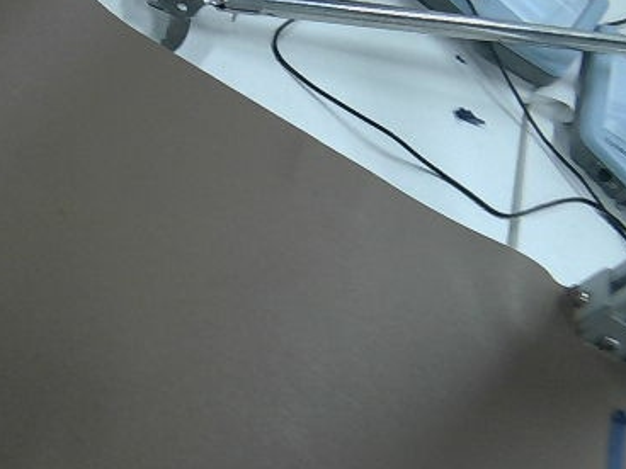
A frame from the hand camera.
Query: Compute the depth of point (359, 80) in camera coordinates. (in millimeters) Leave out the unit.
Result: 626
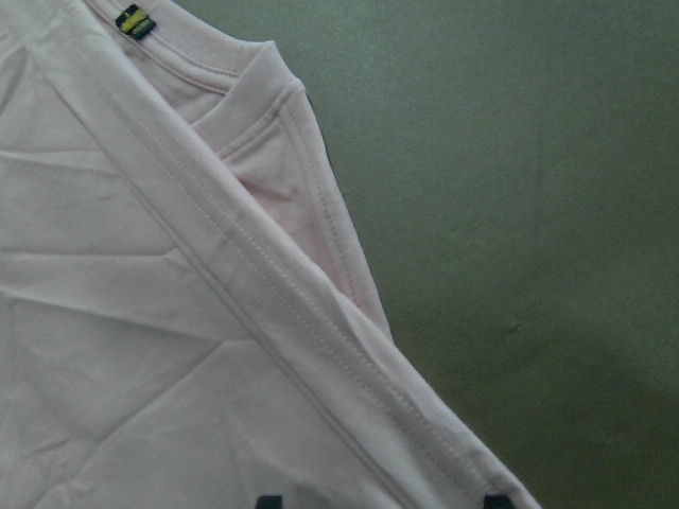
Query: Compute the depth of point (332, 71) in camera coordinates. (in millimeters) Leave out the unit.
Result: 179
